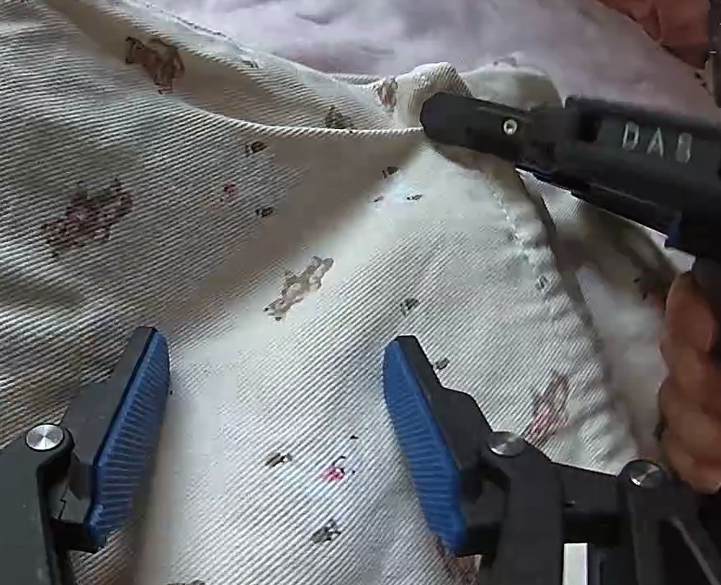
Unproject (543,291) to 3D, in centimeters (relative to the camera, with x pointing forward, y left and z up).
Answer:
(15.7, -5.9, -0.1)

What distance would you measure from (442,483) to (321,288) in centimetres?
6.6

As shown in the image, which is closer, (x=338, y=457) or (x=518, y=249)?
(x=338, y=457)

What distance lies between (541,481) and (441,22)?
37.9 centimetres

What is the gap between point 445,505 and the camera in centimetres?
7.9

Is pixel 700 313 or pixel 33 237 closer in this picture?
pixel 33 237

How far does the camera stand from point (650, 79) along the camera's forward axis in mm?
538

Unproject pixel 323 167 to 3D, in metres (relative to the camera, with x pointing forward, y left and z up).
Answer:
(0.150, 0.011, 0.038)

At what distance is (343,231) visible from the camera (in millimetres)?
146

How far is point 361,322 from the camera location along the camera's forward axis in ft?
0.421

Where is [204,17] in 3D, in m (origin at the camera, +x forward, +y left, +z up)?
(0.246, 0.085, 0.155)

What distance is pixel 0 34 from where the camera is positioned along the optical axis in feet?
0.317

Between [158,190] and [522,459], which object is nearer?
[522,459]

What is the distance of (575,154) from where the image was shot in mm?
132

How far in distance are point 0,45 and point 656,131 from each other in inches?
6.78

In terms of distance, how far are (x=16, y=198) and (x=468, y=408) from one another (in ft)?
0.363

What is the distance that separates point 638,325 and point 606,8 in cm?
71.4

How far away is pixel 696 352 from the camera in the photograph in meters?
0.132

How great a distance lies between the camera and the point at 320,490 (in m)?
0.101

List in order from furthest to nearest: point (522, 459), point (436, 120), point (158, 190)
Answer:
point (436, 120)
point (158, 190)
point (522, 459)

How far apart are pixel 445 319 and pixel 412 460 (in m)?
0.048

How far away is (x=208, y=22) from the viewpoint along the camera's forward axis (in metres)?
0.244

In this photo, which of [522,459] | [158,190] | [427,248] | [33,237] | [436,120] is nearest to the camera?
[522,459]
